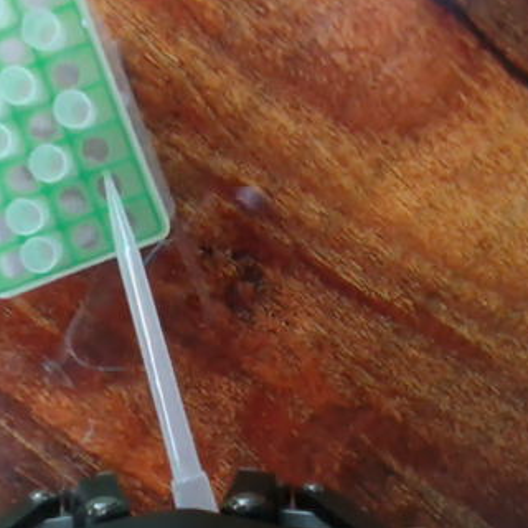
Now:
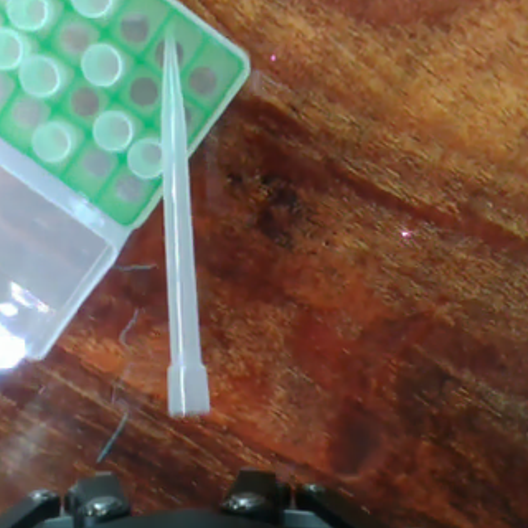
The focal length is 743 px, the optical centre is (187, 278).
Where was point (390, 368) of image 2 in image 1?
[335, 456]
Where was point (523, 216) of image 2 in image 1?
[474, 322]
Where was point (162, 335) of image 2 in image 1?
[114, 396]
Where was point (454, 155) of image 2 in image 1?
[414, 256]
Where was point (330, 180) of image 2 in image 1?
[297, 264]
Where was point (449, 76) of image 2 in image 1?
[415, 183]
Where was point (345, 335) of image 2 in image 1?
[295, 417]
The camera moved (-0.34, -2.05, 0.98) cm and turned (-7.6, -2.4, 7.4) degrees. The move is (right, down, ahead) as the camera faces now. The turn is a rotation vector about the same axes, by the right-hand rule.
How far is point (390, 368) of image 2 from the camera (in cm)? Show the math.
Match in image 1: (335, 456)
Lens distortion: small
With the camera's turn undone = (335, 456) rotated by (7.6, 2.4, -7.4) degrees = (379, 334)
Shift in y = 334 - 368 = -34 px
Pixels from centre = 334 - 278 = 56 px
Depth = (focal length * move down - pixels from centre * move ahead) / shift = (743 * (-2.05) - 56 * 0.98) / (-34) = (-1523.15 - 54.88) / (-34) = -1578.03 / (-34) = 46.4 cm
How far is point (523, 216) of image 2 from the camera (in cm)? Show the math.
Match in image 1: (474, 322)
Lens distortion: small
With the camera's turn undone = (474, 322) rotated by (7.6, 2.4, -7.4) degrees = (509, 183)
Shift in y = 183 - 216 = -33 px
Pixels from centre = 183 - 278 = -95 px
Depth = (focal length * move down - pixels from centre * move ahead) / shift = (743 * (-2.05) - (-95) * 0.98) / (-33) = (-1523.15 - (-93.1)) / (-33) = -1430.05 / (-33) = 43.3 cm
